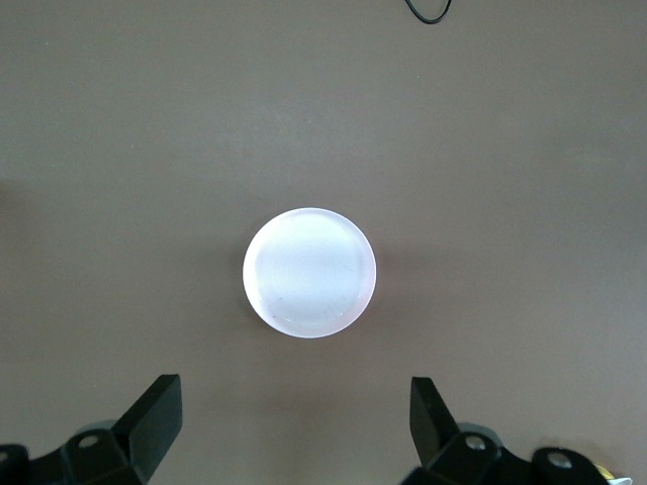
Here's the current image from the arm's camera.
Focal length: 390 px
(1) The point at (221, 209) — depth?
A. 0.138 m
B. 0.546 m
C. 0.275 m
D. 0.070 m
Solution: B
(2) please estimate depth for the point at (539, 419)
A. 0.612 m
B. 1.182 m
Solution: A
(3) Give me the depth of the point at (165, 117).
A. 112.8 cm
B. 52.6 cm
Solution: B
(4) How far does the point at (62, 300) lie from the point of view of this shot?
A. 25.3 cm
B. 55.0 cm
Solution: B
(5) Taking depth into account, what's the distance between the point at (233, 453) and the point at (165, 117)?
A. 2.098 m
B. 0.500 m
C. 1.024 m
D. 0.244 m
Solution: B
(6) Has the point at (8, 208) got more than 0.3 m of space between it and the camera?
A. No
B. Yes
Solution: B
